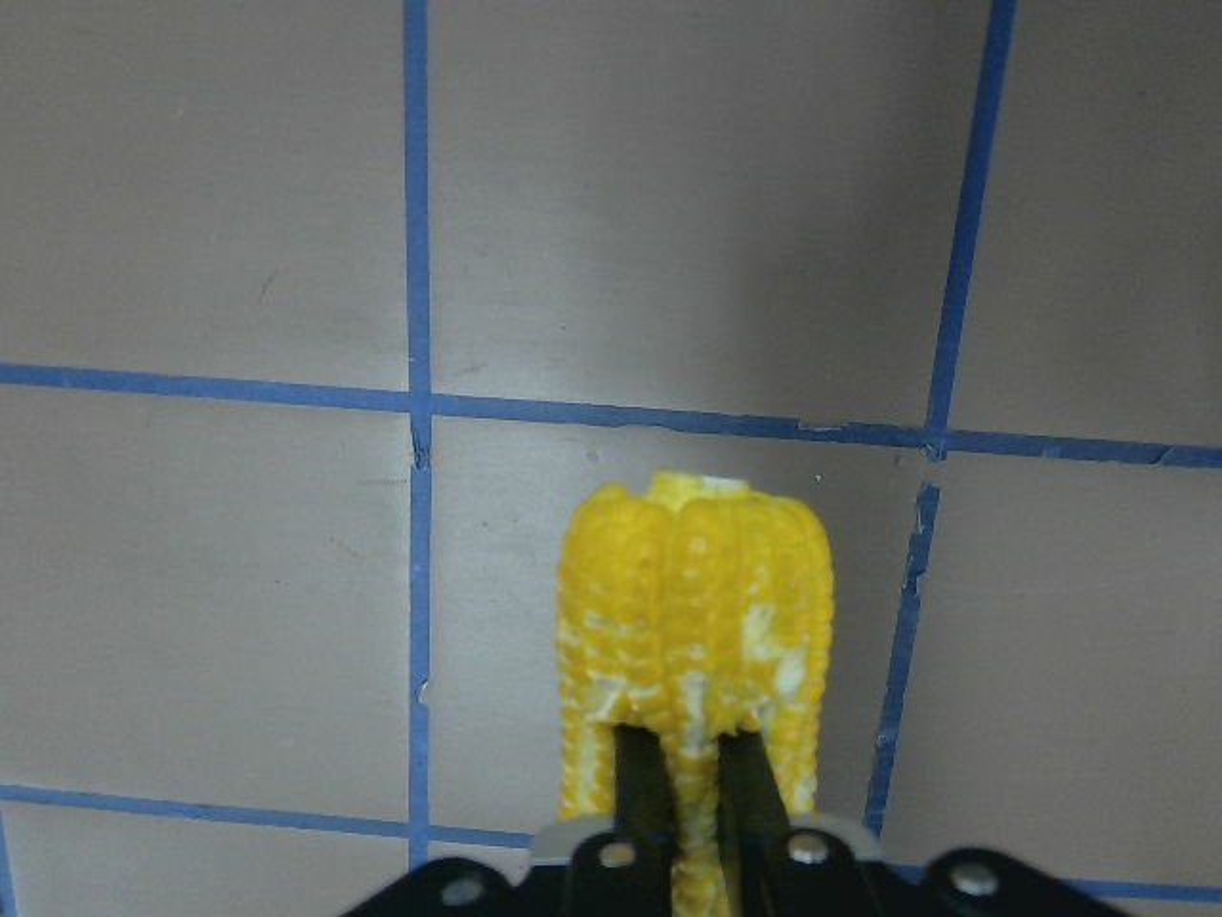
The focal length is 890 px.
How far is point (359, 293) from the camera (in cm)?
40.0
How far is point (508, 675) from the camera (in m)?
0.450
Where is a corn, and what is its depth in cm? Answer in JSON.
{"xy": [694, 591], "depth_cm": 14.3}
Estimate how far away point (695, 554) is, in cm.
14.4
